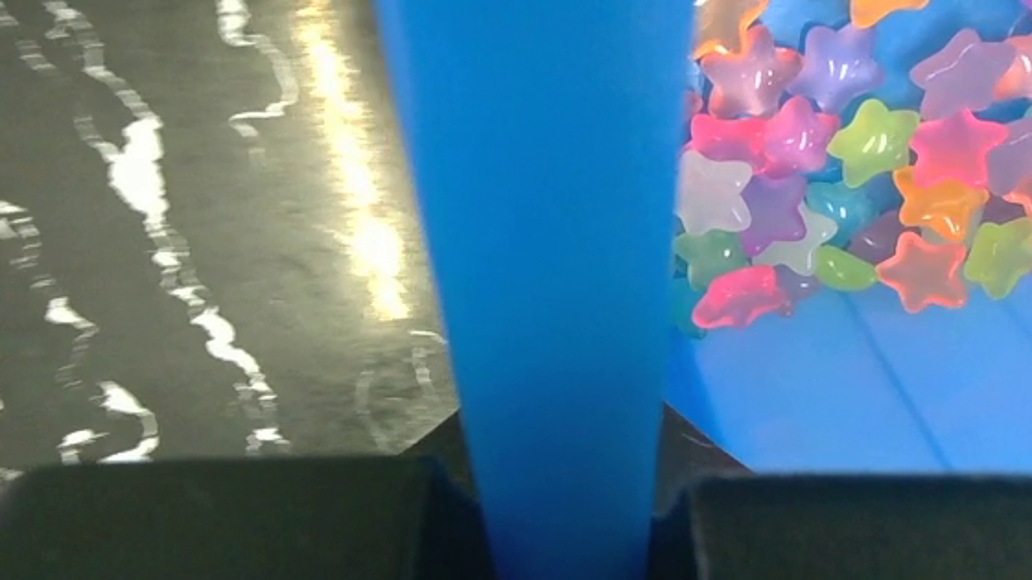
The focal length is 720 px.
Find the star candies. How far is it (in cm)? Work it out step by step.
Location: (835, 69)
Edges: (828, 112), (854, 27)
Apparent size = sqrt((854 - 828)**2 + (112 - 27)**2) = 89 px
Physical size ~ 1.8 cm
Distance from the camera = focal length * physical size / apparent size = 720 * 1.8 / 89 = 14.6 cm
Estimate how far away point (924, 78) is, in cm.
15.7
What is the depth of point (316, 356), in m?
0.235
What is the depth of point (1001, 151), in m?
0.166
